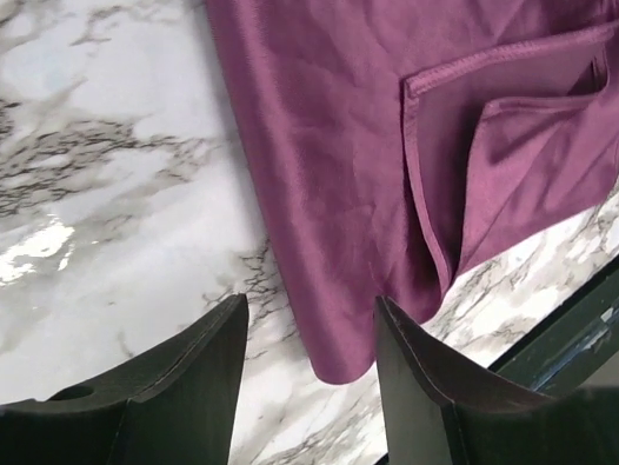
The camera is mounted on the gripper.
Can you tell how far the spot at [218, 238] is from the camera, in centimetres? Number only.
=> 20.4
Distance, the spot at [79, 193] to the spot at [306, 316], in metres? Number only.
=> 0.113
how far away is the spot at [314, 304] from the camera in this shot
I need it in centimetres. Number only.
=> 22.1
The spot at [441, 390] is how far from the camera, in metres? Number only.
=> 0.073
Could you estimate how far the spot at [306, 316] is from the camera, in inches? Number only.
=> 8.9
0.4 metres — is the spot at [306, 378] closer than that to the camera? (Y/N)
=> Y.
